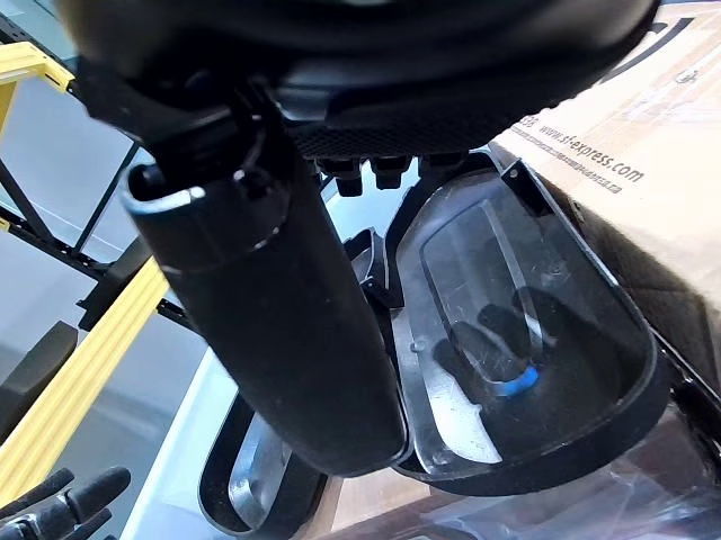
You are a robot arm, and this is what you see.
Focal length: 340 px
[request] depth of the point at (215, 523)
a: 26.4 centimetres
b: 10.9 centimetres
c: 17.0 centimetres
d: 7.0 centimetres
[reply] a: 26.4 centimetres
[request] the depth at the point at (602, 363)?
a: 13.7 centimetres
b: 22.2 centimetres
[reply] a: 13.7 centimetres
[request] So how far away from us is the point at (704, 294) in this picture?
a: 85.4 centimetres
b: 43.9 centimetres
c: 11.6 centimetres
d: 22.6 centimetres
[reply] c: 11.6 centimetres
